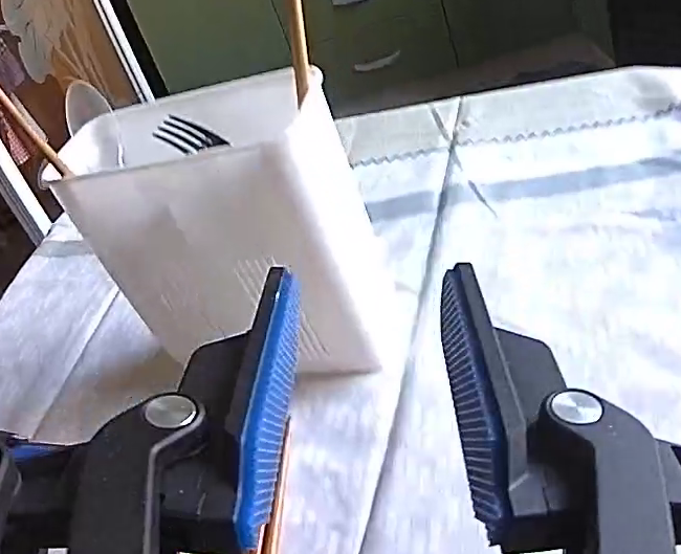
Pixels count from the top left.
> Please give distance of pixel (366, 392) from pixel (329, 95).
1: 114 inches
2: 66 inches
2
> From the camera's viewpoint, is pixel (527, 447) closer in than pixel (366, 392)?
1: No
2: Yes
2
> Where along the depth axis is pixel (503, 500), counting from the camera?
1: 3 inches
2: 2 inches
1
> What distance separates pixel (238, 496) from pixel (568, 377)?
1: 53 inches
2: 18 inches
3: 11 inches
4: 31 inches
3
